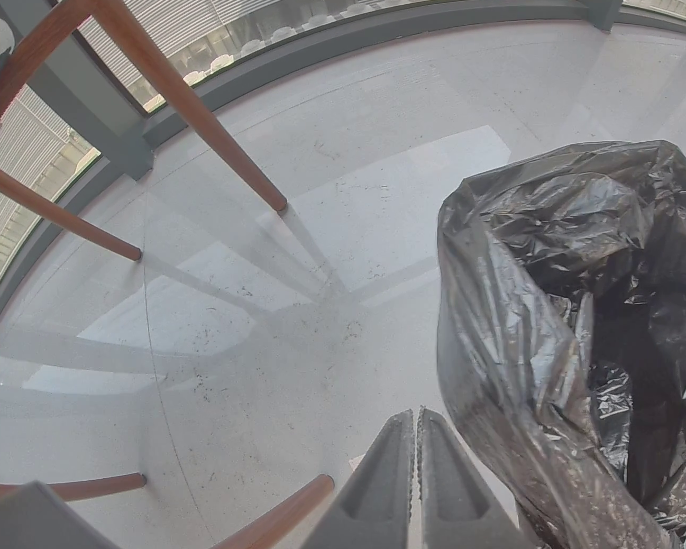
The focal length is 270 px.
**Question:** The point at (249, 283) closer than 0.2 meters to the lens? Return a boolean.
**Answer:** False

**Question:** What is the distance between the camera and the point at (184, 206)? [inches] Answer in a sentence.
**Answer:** The z-distance from the camera to the point at (184, 206) is 20.8 inches.

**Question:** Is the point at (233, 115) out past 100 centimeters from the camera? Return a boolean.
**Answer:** False

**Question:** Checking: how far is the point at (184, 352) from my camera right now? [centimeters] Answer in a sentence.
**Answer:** From where the picture was taken, the point at (184, 352) is about 42.8 centimeters away.

